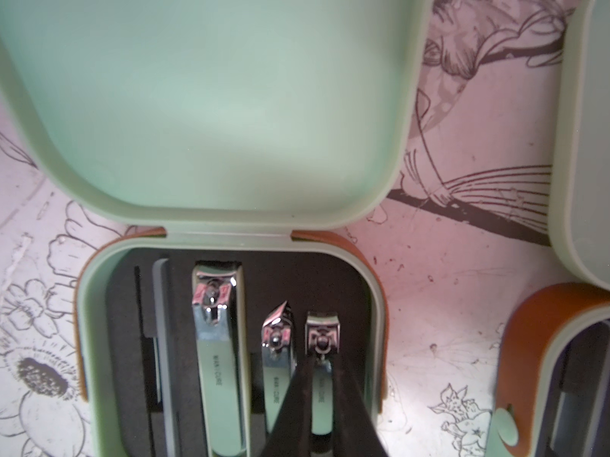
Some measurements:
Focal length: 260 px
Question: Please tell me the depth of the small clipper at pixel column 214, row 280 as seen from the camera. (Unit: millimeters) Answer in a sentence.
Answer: The camera sees the small clipper at pixel column 214, row 280 at a depth of 91 mm.

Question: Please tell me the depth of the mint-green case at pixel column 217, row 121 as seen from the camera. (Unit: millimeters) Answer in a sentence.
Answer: The camera sees the mint-green case at pixel column 217, row 121 at a depth of 72 mm.

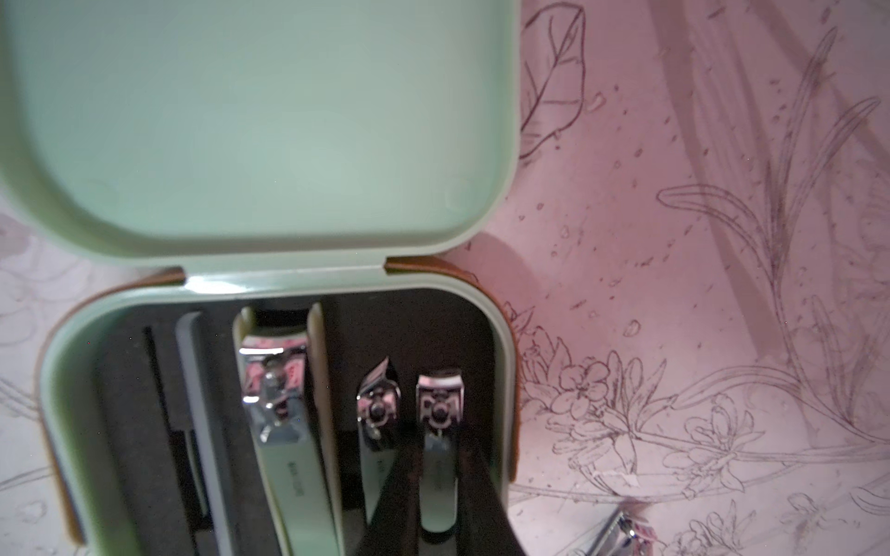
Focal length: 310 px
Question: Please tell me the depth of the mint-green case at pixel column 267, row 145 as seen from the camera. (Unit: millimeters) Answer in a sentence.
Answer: The camera sees the mint-green case at a depth of 71 mm.

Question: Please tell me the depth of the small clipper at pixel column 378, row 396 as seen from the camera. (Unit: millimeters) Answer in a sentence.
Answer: The camera sees the small clipper at pixel column 378, row 396 at a depth of 84 mm.

